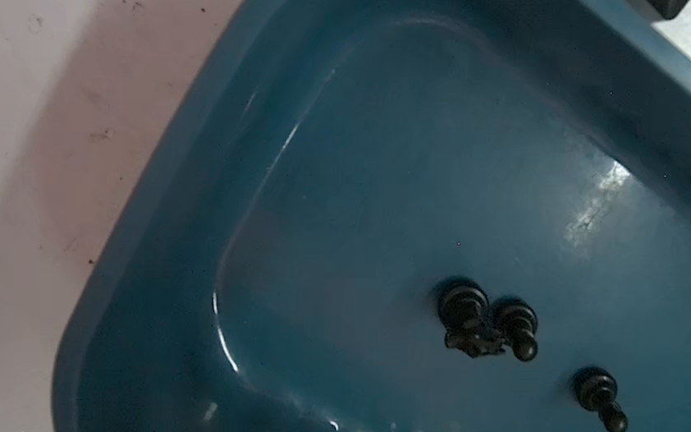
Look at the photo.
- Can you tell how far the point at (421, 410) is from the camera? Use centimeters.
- 20.3 centimetres
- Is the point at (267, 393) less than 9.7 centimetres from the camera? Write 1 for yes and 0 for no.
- 0
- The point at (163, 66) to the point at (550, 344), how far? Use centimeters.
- 15.7 centimetres
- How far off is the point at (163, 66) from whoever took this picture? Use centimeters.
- 17.8 centimetres
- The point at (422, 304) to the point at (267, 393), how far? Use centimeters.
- 6.1 centimetres
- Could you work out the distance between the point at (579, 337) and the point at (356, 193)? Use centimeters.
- 9.7 centimetres
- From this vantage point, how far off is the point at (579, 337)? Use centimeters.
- 19.3 centimetres
